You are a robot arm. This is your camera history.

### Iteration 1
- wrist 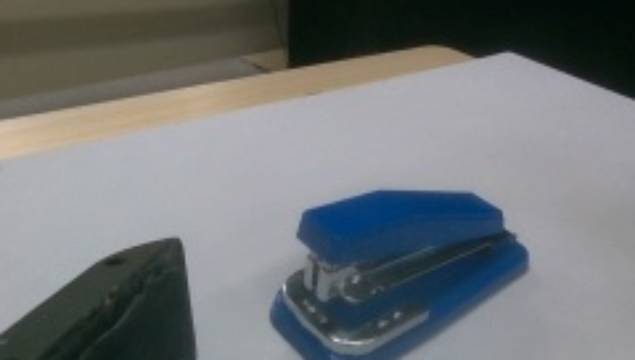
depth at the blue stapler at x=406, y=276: 24 cm
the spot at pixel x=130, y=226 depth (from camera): 31 cm

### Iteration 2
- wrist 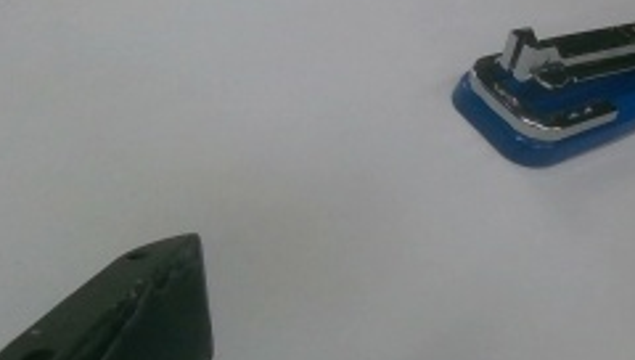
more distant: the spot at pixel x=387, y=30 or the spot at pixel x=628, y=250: the spot at pixel x=387, y=30
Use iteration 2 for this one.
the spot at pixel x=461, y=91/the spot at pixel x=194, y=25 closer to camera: the spot at pixel x=461, y=91

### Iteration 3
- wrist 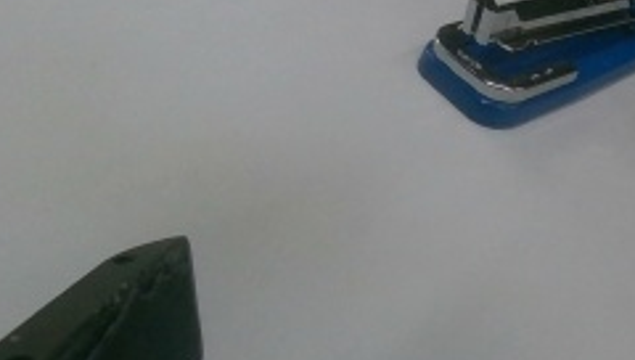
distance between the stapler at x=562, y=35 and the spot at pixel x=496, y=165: 7 cm
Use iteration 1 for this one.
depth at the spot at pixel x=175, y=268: 8 cm
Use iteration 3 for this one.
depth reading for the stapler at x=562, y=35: 24 cm
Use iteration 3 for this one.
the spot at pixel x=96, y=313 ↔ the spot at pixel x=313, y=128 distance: 16 cm
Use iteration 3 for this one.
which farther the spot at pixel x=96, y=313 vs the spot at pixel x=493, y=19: the spot at pixel x=493, y=19
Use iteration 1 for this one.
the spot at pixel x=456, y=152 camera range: 41 cm
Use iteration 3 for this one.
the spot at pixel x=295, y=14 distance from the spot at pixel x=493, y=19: 10 cm
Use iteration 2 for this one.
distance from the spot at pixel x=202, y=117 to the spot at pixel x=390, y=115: 7 cm
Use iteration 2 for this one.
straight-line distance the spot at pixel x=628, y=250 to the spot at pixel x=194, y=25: 21 cm
